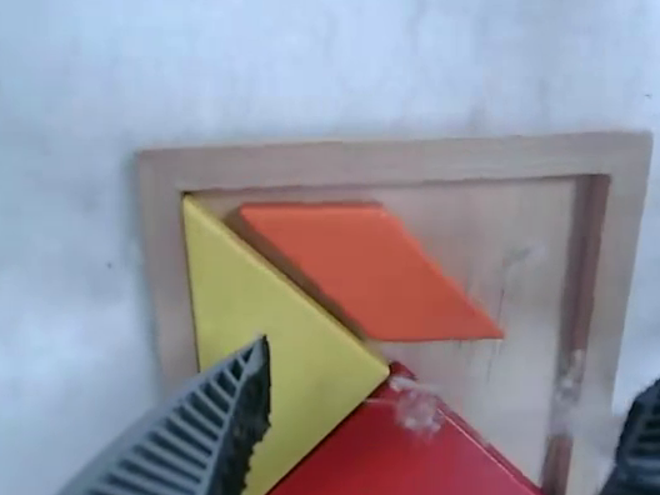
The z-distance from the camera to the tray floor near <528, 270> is 153 millimetres.
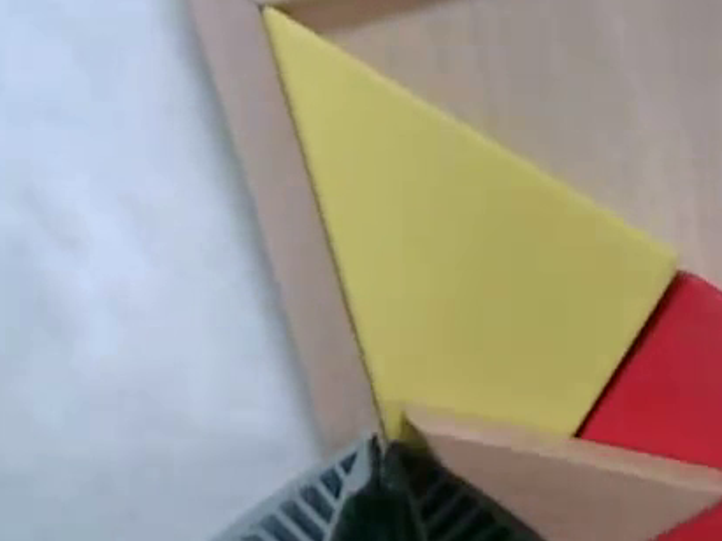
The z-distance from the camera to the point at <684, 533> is 116 millimetres.
